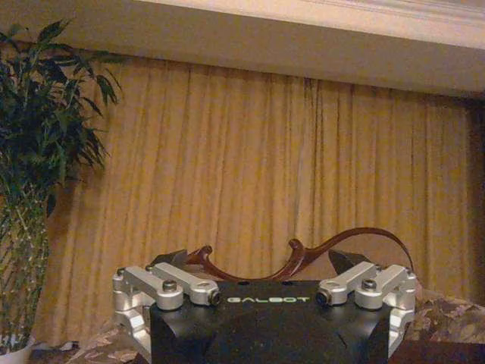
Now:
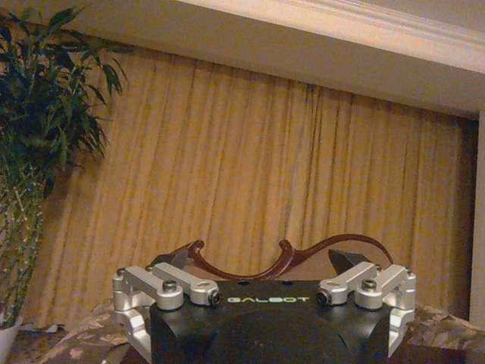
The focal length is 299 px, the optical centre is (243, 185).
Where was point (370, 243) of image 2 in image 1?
[383, 235]
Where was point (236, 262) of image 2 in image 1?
[247, 265]
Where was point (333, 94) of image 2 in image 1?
[332, 86]
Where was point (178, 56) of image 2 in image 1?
[172, 61]
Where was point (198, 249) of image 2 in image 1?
[206, 255]
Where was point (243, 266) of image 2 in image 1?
[254, 269]
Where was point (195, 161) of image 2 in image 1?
[197, 165]
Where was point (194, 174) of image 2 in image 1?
[197, 179]
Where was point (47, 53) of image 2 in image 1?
[39, 69]
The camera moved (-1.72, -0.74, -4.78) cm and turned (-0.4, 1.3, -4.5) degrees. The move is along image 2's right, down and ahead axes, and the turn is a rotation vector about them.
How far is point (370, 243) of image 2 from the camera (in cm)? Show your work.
Same point in image 1: (383, 235)
Lens distortion: small
Corrected for the turn = (383, 235) rotated by (0.4, -1.3, 4.5) degrees = (370, 243)
Parallax in x = 370 − 370 = 0 px, too small to triangulate
Depth by eye ≈ 200.4 cm
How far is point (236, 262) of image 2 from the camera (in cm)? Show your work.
Same point in image 1: (247, 265)
Lens distortion: small
Corrected for the turn = (247, 265) rotated by (0.4, -1.3, 4.5) degrees = (234, 263)
Parallax in x = 234 − 236 = -2 px, too small to triangulate
Depth by eye ≈ 242.2 cm
